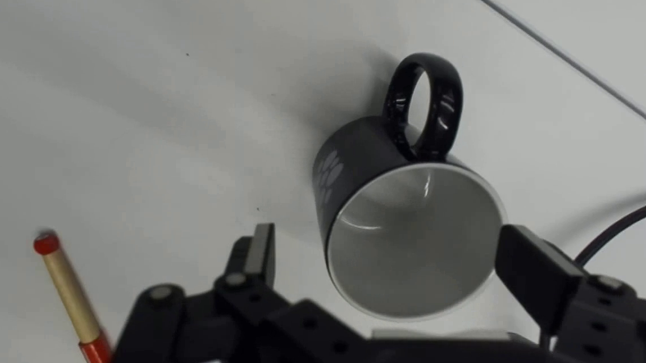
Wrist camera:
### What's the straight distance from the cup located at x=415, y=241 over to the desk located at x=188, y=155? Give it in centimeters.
roughly 15.3 cm

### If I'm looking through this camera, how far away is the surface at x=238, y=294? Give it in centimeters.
Roughly 10.8 cm.

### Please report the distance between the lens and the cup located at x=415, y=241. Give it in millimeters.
It's roughly 261 mm from the lens.

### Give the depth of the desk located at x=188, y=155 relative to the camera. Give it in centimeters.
I'd say 26.2 cm.

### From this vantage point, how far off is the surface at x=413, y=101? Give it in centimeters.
The depth is 26.5 cm.

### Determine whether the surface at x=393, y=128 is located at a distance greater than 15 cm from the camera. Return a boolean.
true

